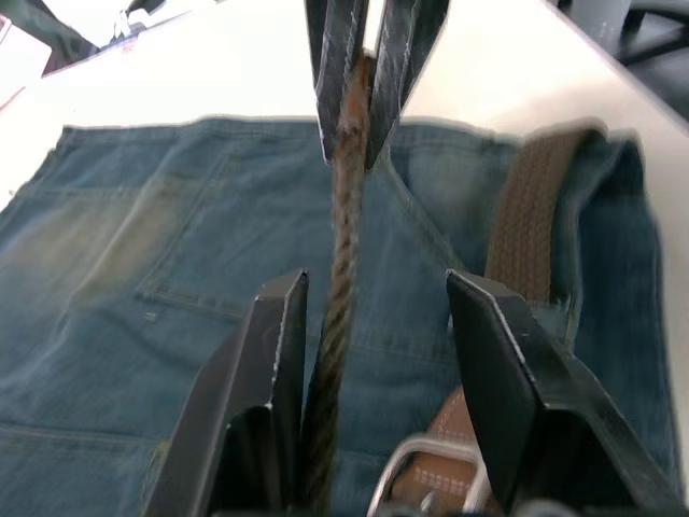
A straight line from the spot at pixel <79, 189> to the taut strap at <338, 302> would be 37.3 cm long.
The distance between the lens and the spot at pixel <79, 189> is 36.9 cm.
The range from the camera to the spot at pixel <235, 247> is 27.4 cm.
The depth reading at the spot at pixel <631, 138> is 20.6 cm.
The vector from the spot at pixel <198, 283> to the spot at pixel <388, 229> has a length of 12.2 cm.
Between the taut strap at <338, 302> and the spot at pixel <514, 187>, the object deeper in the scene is the spot at pixel <514, 187>.
